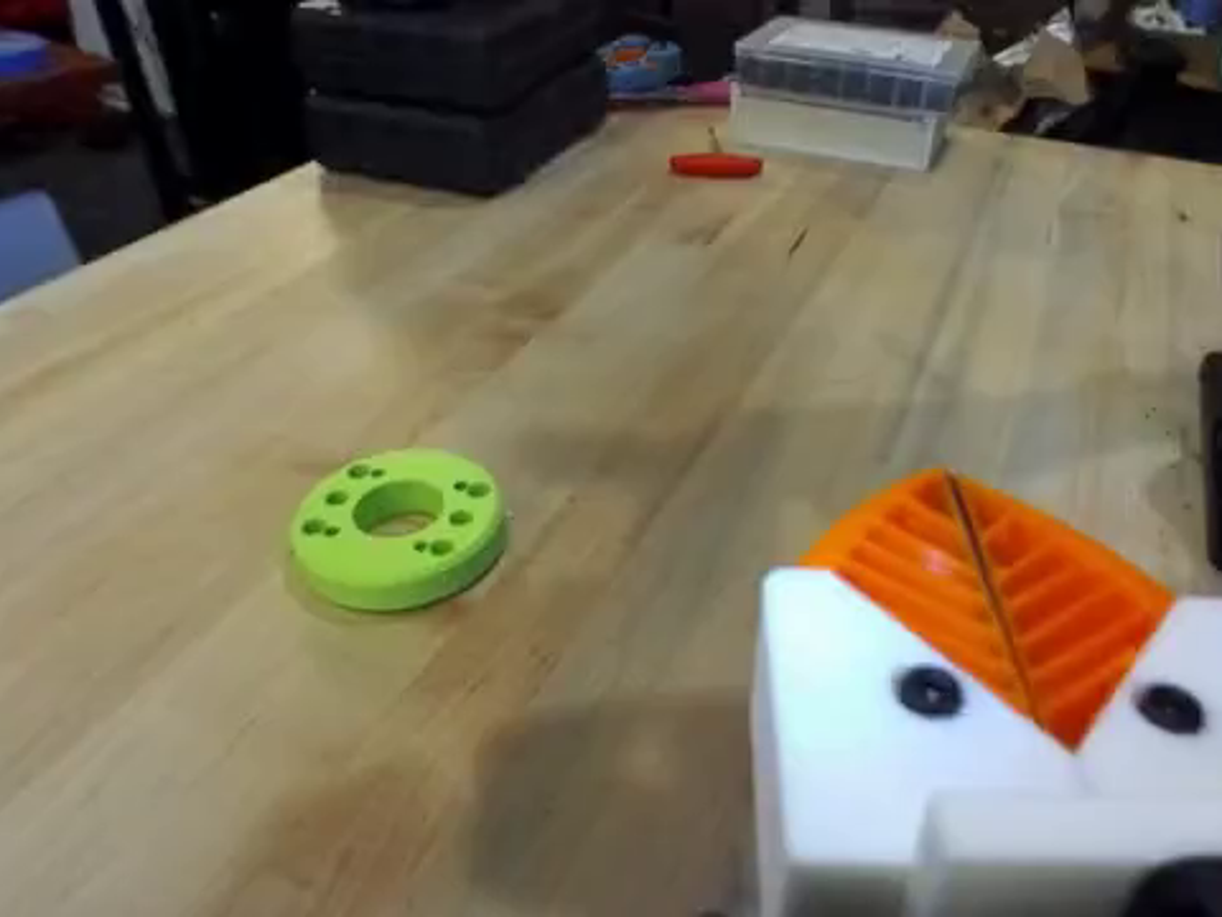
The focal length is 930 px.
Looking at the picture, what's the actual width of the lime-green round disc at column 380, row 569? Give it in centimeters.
8.4 cm.
